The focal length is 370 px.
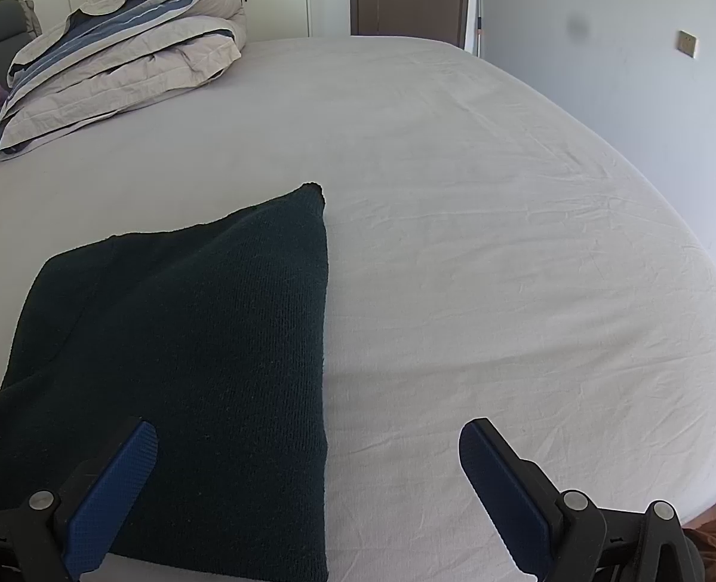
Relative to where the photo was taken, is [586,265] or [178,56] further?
[178,56]

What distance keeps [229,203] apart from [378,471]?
13.43 inches

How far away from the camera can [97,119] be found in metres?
0.597

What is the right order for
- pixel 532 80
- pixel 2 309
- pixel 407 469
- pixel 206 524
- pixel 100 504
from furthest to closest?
pixel 532 80 → pixel 2 309 → pixel 407 469 → pixel 206 524 → pixel 100 504

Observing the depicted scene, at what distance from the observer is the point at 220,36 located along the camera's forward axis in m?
0.593

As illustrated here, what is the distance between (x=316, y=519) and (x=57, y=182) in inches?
27.21

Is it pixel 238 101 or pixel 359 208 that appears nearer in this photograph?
pixel 359 208

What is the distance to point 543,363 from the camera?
0.928ft

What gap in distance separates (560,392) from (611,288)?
7.10 inches

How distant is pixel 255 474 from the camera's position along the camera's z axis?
178 millimetres

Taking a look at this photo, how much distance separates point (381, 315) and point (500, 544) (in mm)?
196

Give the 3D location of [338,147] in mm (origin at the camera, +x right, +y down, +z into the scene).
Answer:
(-24, -214, 527)

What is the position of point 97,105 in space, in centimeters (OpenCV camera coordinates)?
(-53.8, -42.0, 58.2)

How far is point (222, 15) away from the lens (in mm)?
631

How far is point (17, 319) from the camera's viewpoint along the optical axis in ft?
0.921

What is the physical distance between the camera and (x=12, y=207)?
44.9cm

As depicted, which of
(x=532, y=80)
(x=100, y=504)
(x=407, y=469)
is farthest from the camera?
(x=532, y=80)

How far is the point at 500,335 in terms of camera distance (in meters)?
0.298

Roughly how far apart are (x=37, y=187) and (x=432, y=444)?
30.00 inches

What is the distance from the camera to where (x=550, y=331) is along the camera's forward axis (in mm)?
307

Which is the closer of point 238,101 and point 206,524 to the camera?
point 206,524

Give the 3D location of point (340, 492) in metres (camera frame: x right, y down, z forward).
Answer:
(-0.008, 0.121, 0.201)

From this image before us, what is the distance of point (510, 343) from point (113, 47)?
908 millimetres
